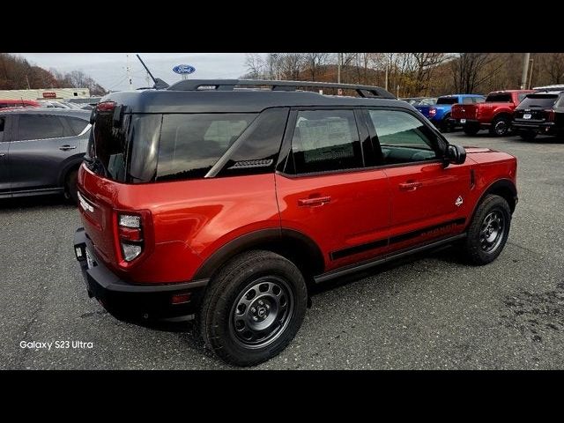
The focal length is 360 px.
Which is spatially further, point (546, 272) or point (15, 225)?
point (15, 225)

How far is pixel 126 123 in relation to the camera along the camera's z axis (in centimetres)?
211

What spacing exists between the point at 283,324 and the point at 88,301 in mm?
1833

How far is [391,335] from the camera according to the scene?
8.93 feet

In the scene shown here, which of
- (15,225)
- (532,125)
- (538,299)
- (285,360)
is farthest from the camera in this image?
(532,125)

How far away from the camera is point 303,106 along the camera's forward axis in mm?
2543

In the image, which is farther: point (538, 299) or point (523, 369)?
point (538, 299)

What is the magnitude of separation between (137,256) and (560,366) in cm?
276

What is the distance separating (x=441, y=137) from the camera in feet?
11.0

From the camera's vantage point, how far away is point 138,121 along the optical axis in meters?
2.05

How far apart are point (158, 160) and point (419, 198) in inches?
84.1

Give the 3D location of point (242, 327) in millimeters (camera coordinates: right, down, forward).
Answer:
(-259, 766, 2406)

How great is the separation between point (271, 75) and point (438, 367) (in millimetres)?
42018

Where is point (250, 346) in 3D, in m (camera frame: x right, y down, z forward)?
(-0.21, 0.90, 2.42)

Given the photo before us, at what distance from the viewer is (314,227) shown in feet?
8.20

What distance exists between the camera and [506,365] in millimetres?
2391

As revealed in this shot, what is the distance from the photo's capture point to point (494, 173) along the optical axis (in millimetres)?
3670

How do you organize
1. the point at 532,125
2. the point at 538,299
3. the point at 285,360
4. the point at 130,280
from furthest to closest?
the point at 532,125
the point at 538,299
the point at 285,360
the point at 130,280

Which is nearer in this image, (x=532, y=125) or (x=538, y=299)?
(x=538, y=299)

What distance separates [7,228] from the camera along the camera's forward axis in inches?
203

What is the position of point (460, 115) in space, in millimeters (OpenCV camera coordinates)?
(7521, -4030, 15352)

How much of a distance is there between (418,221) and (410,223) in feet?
0.35

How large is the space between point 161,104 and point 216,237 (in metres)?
0.81
